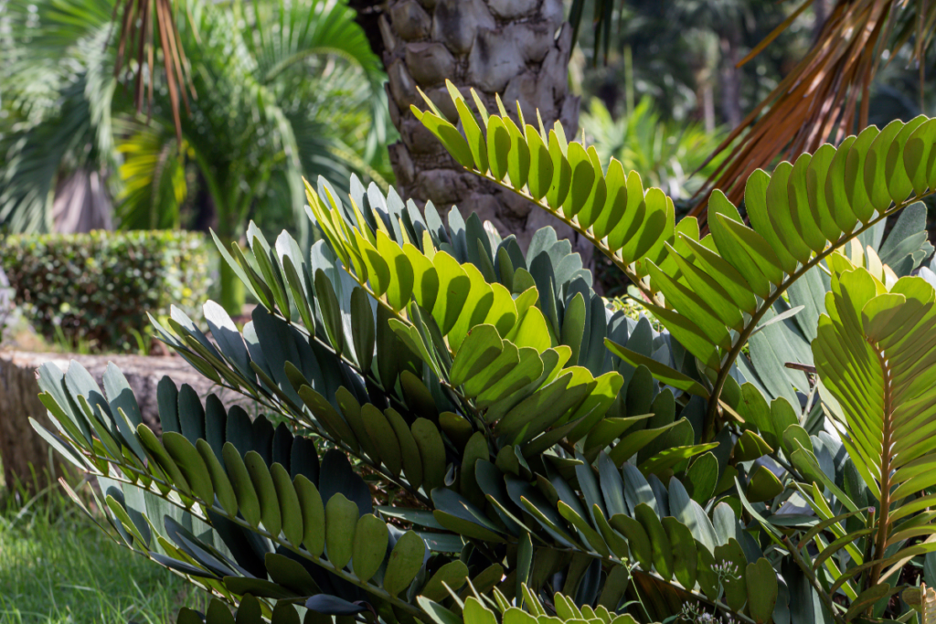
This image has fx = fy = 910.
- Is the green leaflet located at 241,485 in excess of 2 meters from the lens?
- No.
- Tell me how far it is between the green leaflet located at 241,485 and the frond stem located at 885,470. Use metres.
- 0.87 meters.
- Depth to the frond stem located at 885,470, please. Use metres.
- 1.19 meters.
